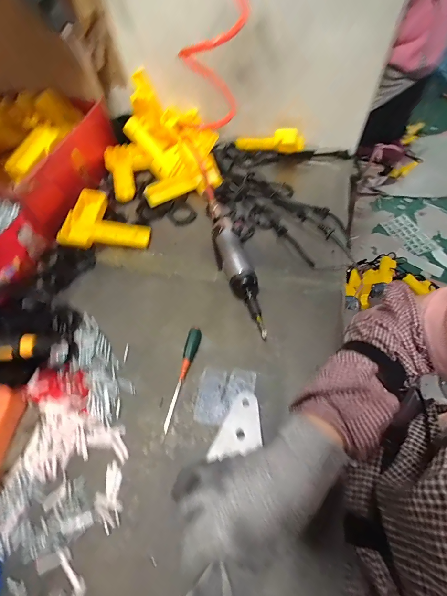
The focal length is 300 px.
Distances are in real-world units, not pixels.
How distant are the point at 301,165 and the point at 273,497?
23.55 inches

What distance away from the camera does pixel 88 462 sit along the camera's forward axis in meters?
0.338

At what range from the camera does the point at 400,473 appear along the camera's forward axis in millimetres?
357

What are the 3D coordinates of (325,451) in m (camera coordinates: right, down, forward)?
(0.091, 0.137, 0.264)

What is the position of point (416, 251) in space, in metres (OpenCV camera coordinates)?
(0.909, -0.217, 1.392)

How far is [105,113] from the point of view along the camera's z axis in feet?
2.041

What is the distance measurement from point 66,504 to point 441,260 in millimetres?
1635

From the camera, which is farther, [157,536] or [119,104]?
[119,104]

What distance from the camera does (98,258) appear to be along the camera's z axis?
50.1cm

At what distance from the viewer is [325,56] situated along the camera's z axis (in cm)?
76.4

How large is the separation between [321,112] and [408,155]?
1.024 meters

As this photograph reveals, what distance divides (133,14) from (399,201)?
1.532 meters

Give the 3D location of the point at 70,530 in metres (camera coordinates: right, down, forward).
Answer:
(-0.157, 0.238, 0.302)

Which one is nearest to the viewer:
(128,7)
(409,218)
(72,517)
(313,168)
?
(72,517)

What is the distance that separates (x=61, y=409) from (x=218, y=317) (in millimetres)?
232

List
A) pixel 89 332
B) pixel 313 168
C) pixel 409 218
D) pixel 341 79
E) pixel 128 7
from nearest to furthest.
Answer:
pixel 89 332
pixel 128 7
pixel 313 168
pixel 341 79
pixel 409 218

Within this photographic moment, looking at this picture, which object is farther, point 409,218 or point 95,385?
point 409,218

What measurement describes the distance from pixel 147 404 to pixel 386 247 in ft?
4.679

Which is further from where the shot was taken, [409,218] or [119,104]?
[409,218]

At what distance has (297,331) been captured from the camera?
42.0 cm

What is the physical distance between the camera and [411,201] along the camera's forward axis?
1.560 m

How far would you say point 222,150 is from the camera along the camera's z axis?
605 mm

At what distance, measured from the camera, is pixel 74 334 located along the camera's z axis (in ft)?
1.380
